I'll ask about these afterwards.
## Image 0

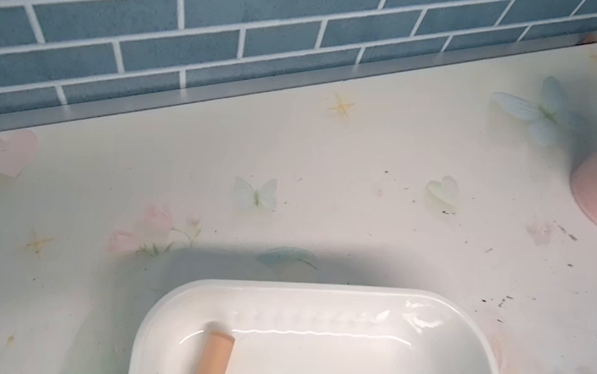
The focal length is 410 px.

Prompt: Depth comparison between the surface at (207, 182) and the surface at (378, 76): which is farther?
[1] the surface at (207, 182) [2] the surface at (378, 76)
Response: 2

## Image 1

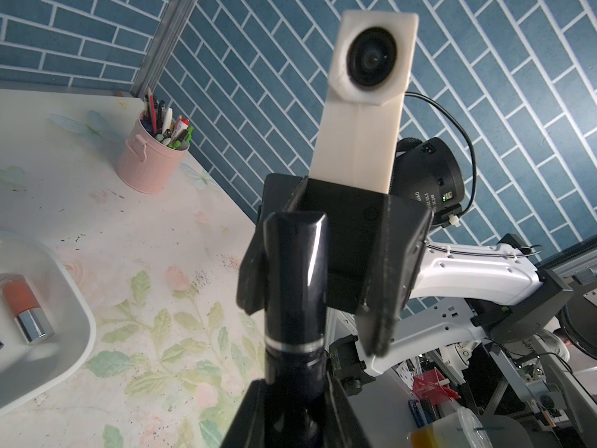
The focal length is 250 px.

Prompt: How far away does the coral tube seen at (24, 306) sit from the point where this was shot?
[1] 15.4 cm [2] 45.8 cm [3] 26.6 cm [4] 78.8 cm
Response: 3

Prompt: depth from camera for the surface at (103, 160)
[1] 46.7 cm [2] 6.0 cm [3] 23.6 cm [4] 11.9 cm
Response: 1

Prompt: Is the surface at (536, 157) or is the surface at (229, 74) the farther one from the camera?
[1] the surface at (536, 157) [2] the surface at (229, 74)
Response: 2

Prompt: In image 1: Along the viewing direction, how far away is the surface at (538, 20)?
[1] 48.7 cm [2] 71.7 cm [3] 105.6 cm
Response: 1

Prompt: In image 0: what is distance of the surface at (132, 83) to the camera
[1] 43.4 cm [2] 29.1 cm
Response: 1

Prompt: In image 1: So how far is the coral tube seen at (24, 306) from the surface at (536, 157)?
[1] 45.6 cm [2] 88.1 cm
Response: 2

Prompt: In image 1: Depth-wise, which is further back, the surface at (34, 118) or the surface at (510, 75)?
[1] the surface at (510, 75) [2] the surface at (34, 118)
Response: 1

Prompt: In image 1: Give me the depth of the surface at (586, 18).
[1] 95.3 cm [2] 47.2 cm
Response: 2

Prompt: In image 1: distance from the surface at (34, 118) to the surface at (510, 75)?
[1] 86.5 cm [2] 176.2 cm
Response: 1

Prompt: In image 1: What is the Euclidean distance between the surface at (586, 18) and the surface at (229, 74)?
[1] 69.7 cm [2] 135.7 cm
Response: 1

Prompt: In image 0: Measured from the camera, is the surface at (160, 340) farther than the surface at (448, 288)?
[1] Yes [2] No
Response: 2

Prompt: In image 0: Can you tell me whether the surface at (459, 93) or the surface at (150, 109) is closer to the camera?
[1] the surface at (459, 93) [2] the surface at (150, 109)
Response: 2

